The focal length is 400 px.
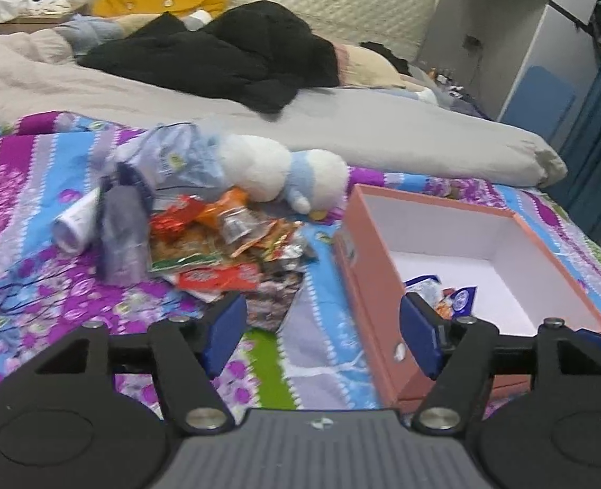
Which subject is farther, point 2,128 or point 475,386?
point 2,128

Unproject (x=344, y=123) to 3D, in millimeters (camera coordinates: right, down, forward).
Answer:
(106, -293, 931)

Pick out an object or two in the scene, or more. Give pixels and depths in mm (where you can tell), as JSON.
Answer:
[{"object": "crumpled clear bag", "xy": [166, 162]}, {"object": "open pink box", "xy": [367, 289], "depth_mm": 498}, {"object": "grey duvet", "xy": [378, 125], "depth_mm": 968}]

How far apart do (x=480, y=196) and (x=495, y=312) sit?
424 mm

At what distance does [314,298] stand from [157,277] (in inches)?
8.28

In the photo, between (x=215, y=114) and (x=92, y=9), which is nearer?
(x=215, y=114)

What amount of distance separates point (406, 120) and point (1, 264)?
991mm

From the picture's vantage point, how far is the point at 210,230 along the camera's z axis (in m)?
0.55

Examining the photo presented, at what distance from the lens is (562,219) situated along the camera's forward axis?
3.272ft

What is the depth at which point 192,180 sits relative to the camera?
1.941 ft

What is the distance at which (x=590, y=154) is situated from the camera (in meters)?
2.05

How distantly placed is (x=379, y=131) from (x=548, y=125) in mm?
1319

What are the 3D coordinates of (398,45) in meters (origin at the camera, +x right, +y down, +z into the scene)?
(0.541, -1.110, 1.976)

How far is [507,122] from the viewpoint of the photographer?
75.29 inches

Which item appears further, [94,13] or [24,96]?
[94,13]

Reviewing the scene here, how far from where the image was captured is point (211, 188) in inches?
23.52

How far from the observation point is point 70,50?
0.85 meters

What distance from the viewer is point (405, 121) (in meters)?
1.03
